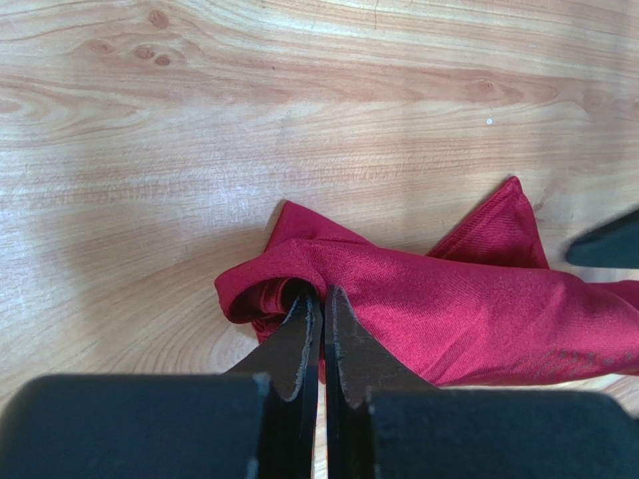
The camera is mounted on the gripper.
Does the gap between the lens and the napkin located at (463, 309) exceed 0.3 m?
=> no
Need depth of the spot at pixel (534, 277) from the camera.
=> 0.185 m
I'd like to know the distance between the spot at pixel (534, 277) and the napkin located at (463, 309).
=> 0.043 m
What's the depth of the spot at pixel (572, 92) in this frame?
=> 0.226 m
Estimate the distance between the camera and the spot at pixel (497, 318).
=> 0.172 m
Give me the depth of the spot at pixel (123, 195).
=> 0.130 m
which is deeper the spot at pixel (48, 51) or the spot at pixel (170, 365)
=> the spot at pixel (170, 365)
